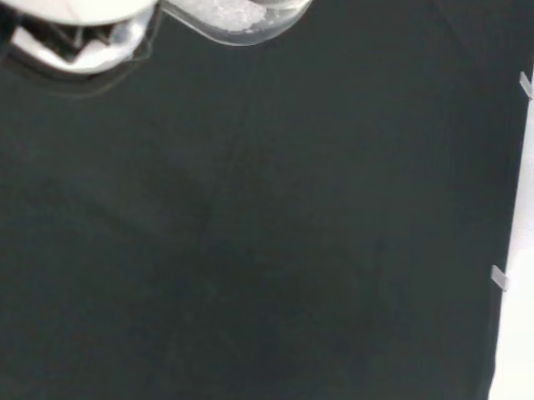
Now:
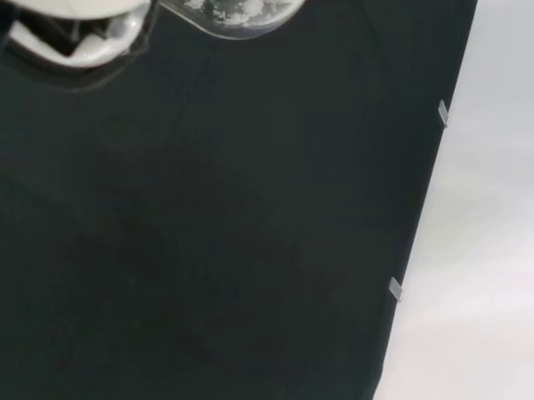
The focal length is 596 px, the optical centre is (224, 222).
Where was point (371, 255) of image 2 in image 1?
[466, 244]
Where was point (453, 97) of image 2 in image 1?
[533, 68]
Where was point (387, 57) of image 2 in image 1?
[456, 33]
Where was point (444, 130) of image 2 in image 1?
[529, 103]
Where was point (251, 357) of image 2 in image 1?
[349, 361]
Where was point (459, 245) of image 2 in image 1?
out of view
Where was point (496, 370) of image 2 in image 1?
out of view
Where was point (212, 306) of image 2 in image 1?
[300, 310]
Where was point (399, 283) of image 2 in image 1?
[502, 270]
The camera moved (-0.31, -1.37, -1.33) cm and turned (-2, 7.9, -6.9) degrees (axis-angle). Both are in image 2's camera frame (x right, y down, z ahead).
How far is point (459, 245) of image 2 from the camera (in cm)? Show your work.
Match in image 1: out of view, so can't triangulate
Estimated depth ≈ 82.4 cm
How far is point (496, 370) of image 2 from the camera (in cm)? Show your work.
Match in image 1: out of view, so can't triangulate
Estimated depth ≈ 72.2 cm
